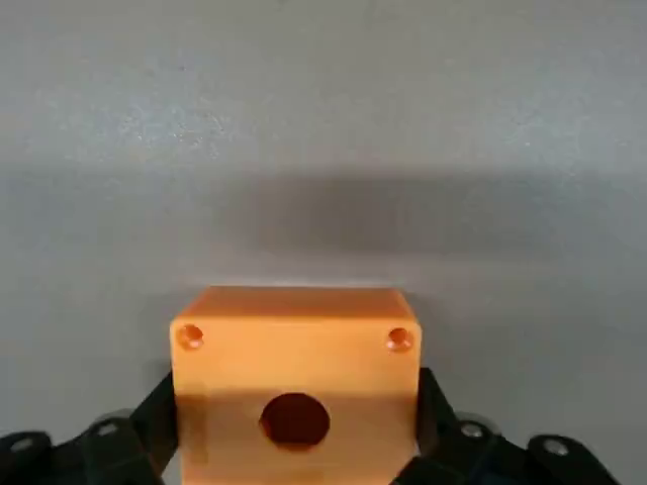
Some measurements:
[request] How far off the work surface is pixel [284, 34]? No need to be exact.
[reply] 0.00 metres
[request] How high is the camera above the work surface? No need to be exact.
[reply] 0.14 metres
